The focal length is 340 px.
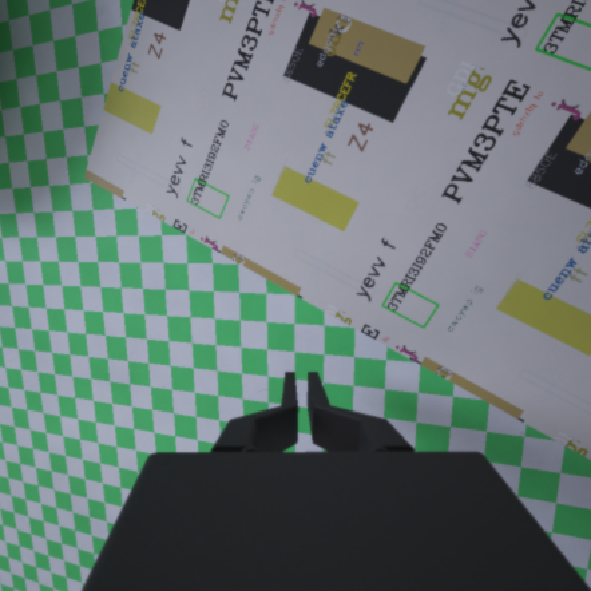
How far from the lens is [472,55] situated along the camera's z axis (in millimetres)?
129

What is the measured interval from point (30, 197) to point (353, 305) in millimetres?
192

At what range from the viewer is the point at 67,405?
20.8 centimetres

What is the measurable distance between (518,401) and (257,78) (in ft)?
0.578

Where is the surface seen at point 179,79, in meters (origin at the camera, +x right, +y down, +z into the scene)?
(-0.054, -0.100, 0.156)

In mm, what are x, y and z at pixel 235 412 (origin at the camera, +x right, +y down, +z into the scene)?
(-32, 62, 178)

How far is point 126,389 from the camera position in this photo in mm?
194

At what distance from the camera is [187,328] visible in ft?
0.582

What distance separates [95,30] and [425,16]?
0.153 meters

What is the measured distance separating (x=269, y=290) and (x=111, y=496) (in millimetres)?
174

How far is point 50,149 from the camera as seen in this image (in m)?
0.180

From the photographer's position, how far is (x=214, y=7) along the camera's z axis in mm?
148

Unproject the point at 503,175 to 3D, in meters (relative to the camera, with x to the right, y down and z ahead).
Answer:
(0.079, -0.045, 0.133)

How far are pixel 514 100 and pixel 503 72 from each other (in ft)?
0.035

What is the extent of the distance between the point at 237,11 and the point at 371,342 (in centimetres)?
15.6

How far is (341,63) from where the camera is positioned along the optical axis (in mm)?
139

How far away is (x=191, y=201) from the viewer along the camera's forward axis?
165 millimetres

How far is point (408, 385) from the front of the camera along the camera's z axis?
154 mm
